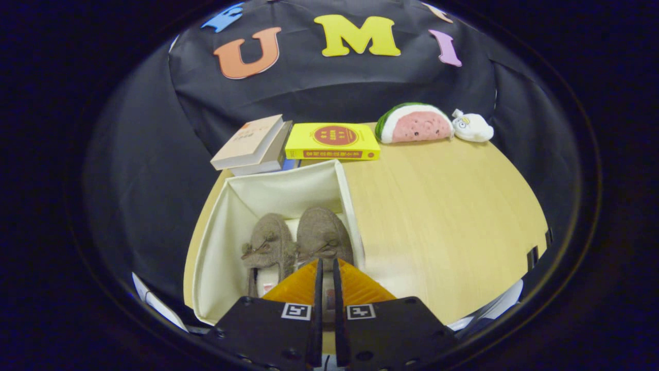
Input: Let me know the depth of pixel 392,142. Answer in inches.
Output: About 19.8 in.
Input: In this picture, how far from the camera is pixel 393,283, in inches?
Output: About 8.8 in from the camera.
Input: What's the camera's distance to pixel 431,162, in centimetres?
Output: Close to 43.5 cm.
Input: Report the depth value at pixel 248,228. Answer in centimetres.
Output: I'd say 26.6 cm.
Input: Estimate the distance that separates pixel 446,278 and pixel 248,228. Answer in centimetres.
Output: Estimated: 38.1 cm.
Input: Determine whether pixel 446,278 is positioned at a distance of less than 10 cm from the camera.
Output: no
